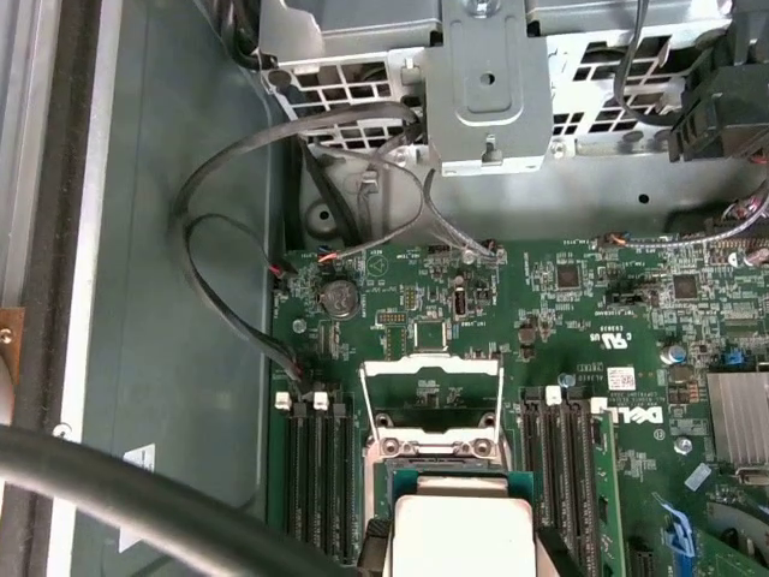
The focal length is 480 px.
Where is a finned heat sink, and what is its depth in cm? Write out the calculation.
Location: (739, 415)
Endpoints: (738, 373), (738, 469)
Size in pixels = 469 − 373 = 96 px
True size ≈ 4.5 cm
Depth = focal length × true size / size in pixels = 480 × 4.5 / 96 = 22.5 cm
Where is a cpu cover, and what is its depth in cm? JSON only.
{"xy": [433, 362], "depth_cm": 20.2}
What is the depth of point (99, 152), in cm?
12.7
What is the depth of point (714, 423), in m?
0.23
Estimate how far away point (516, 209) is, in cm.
27.7
